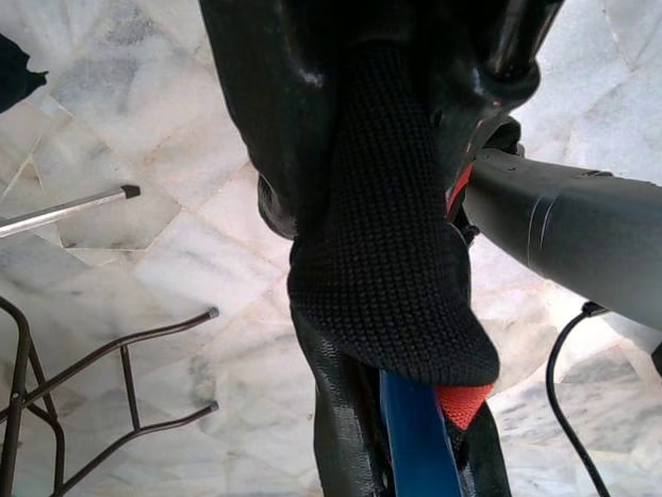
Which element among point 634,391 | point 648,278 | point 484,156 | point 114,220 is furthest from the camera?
point 634,391

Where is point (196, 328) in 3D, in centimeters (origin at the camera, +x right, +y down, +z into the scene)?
(-35.0, 20.8, 110.5)

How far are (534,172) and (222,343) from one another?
0.976 meters

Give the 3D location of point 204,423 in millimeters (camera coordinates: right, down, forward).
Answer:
(-393, 544, 1317)

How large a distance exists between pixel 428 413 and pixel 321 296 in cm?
2.5

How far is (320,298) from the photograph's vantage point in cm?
6.0

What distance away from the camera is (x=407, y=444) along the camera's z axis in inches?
2.51

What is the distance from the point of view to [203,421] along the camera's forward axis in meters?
1.314

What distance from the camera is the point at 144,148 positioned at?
0.851m

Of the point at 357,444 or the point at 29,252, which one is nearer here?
the point at 357,444

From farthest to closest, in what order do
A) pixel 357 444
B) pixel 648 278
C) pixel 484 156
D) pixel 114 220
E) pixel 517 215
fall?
pixel 114 220, pixel 484 156, pixel 517 215, pixel 648 278, pixel 357 444

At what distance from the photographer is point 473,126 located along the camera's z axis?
6.3 centimetres

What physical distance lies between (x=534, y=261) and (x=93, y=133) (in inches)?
33.51

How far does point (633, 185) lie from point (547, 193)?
47mm

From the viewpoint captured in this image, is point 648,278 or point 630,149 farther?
point 630,149

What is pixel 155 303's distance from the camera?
3.466 ft

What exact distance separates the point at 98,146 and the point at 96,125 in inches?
1.68

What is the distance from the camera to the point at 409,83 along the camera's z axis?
0.060 meters

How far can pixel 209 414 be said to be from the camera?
129.6 cm

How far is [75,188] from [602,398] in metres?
1.441

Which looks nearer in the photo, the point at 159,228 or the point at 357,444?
the point at 357,444

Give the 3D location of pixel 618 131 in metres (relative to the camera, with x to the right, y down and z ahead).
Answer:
(0.553, -0.225, 0.818)

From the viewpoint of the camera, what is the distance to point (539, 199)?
0.282 metres
